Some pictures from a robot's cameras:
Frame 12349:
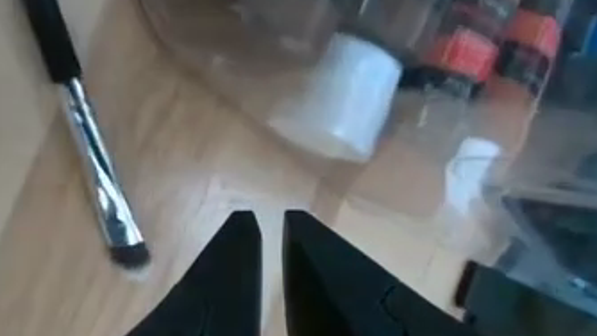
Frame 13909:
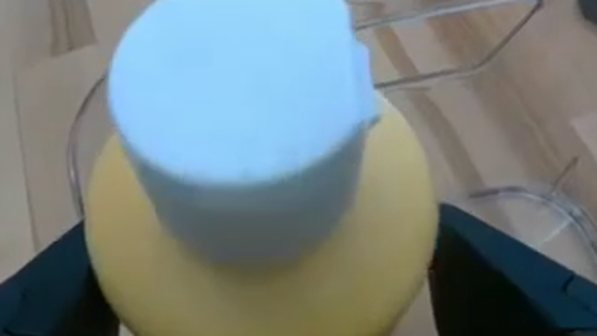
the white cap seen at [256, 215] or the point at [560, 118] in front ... the white cap seen at [256, 215]
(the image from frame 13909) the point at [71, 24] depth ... 28.3 cm
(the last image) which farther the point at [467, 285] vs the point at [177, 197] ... the point at [467, 285]
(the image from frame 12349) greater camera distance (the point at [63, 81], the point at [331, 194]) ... the point at [331, 194]
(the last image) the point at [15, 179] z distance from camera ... 24.0 cm
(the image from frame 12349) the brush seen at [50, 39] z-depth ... 10.8 cm
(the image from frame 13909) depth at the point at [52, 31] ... 28.1 cm
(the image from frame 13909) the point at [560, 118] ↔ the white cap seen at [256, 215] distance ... 22.4 cm
